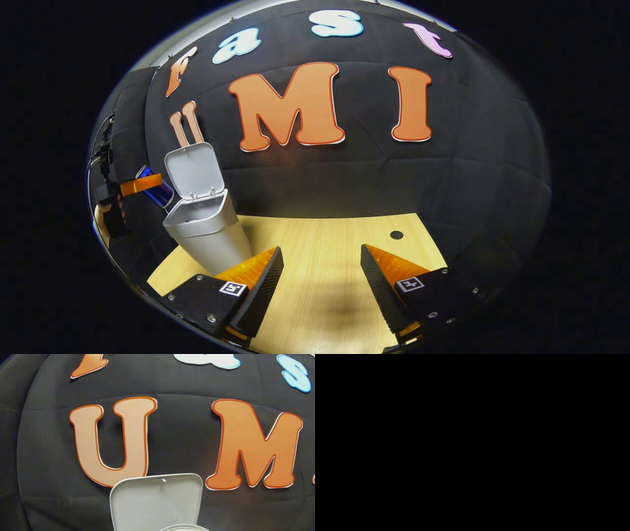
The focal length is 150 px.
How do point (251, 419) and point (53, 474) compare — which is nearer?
point (251, 419)

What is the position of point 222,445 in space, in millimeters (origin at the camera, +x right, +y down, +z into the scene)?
(189, 5, 412)

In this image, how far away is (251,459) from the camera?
40.1 cm

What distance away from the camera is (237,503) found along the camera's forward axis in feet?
1.385

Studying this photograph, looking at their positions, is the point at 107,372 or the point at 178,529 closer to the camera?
the point at 178,529

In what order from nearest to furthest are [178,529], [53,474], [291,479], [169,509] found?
[178,529] → [169,509] → [291,479] → [53,474]

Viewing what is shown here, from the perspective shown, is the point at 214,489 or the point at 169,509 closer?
the point at 169,509

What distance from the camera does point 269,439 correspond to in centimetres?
38.9

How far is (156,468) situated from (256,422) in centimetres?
35.0

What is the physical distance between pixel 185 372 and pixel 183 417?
0.591 ft

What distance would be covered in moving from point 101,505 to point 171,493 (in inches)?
13.65

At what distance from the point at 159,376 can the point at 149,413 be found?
152mm

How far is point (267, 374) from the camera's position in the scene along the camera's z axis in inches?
15.48

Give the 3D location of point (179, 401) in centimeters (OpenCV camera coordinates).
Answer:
(6.0, -14.0, 42.9)

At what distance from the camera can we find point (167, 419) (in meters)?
0.432

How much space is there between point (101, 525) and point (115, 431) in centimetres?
43.5

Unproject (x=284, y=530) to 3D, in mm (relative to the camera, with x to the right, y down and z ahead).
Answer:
(606, 447, 407)

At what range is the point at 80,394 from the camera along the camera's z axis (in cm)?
46.6

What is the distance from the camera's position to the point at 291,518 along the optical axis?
1.307 feet

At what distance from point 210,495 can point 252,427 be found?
0.281 meters

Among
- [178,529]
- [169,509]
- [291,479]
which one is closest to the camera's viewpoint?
[178,529]

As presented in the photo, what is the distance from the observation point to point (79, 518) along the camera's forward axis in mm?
500

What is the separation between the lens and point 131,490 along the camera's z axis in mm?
260
